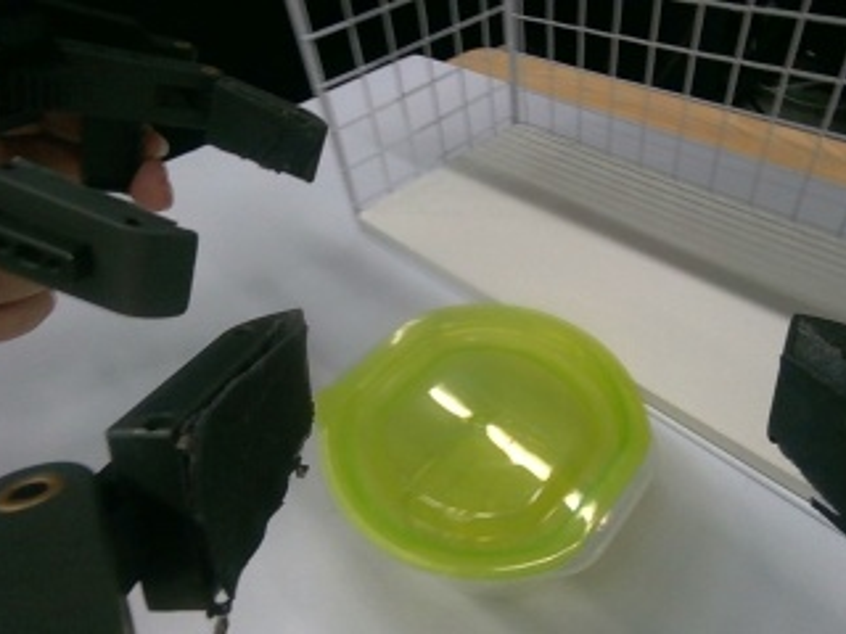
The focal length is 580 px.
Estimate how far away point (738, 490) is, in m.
0.230
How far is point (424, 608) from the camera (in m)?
0.208
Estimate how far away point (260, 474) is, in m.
0.077
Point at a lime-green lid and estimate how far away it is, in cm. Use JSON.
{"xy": [485, 434], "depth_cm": 19.7}
